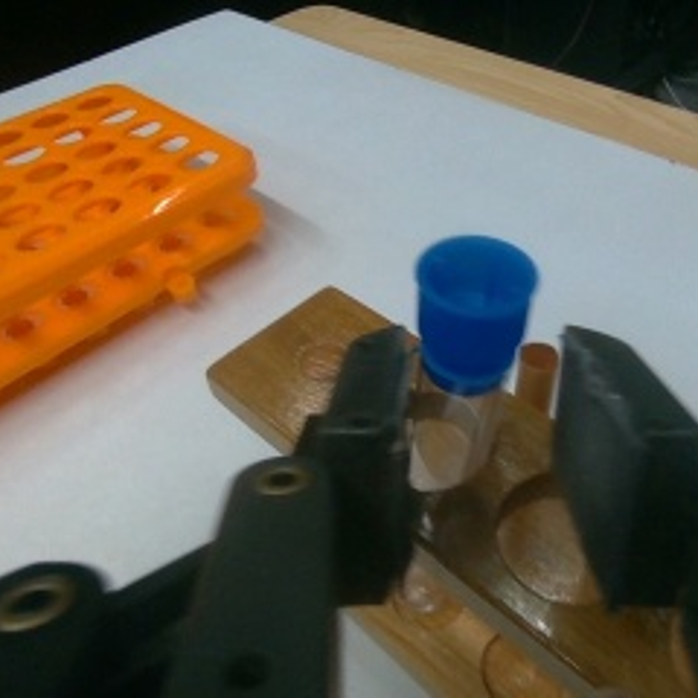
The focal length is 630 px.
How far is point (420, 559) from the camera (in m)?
0.10
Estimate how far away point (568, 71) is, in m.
1.46
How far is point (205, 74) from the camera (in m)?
0.44
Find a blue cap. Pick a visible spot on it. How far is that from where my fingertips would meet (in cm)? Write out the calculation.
Where the fingertips would meet: pixel (470, 385), depth ≈ 11.2 cm
Blue cap: pixel (475, 271), depth ≈ 7.8 cm
Ahead = object depth − fingertip depth = 7.8 − 11.2 = -3.4 cm
Right of the fingertips ≈ -0.2 cm
Down from the fingertips ≈ -1.6 cm
Distance = √(ahead² + right² + down²) = √((-3.4)² + (-0.2)² + (-1.6)²) = 3.8 cm
